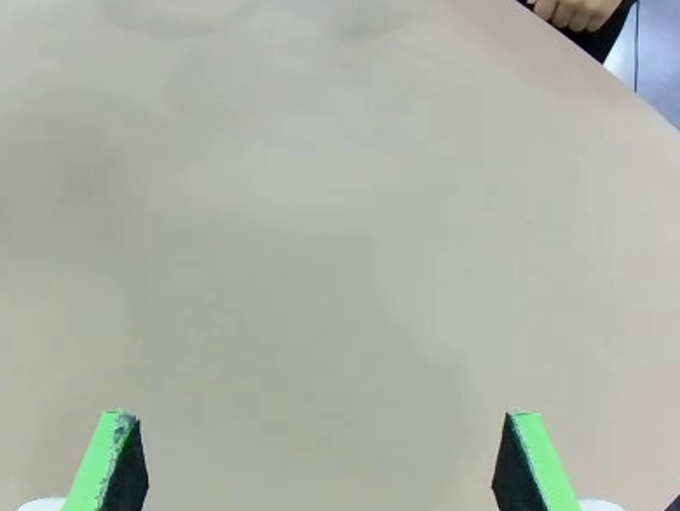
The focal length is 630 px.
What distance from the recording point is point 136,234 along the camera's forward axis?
37.0cm

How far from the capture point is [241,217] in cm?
38.4

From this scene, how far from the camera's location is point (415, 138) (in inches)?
17.23

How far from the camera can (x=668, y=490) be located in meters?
0.300

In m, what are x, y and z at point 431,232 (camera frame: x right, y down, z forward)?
(0.057, -0.015, 0.388)

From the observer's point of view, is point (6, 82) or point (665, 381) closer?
point (665, 381)

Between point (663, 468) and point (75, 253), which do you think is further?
point (75, 253)

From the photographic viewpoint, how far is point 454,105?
0.462 metres

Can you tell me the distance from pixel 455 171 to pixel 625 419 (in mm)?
196

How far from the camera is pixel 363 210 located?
15.50 inches

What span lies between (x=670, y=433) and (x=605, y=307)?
0.087 metres

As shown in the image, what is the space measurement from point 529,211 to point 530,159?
0.166 feet

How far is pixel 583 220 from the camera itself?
1.334 ft

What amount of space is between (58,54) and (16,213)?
17.7 centimetres

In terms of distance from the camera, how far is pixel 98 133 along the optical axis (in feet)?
1.381

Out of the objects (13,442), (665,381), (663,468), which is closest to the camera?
(13,442)

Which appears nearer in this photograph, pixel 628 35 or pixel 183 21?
pixel 183 21

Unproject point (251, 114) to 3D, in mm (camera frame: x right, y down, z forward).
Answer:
(-62, -102, 440)

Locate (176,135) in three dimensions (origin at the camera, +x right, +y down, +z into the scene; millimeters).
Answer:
(-112, -86, 423)

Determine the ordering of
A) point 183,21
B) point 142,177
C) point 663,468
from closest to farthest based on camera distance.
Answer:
point 663,468 → point 142,177 → point 183,21

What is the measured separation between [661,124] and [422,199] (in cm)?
24.8

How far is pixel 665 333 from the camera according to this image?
0.360m

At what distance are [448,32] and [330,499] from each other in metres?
0.406
